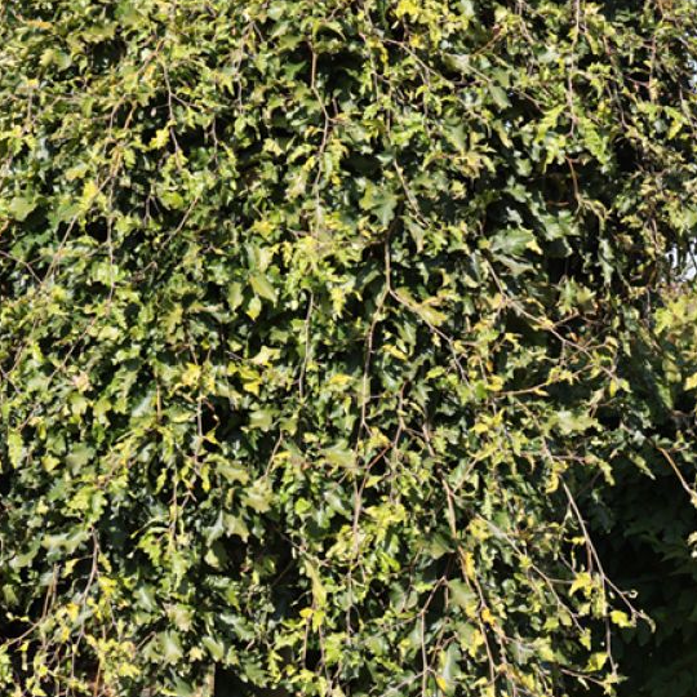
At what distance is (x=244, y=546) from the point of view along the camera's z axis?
137 inches

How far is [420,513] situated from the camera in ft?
10.6

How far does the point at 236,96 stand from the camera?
3.39m

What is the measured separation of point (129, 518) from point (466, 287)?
1010 mm

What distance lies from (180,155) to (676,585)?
4.28 metres

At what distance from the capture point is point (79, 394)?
11.1 feet

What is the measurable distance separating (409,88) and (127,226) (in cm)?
76

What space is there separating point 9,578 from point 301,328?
1.17 meters

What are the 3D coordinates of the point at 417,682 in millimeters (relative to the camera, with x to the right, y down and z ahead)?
(160, 777, 3266)

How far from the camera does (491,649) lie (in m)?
3.30

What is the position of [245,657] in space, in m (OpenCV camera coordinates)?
(-0.25, 0.77, 3.46)

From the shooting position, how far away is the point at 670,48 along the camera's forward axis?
3598mm

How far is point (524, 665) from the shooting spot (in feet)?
10.8

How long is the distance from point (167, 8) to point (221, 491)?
118 centimetres

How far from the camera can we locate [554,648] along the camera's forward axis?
3426 millimetres

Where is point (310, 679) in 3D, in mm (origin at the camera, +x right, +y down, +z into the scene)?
(-89, 768, 3241)

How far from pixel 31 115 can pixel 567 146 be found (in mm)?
1386

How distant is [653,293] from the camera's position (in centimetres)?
367
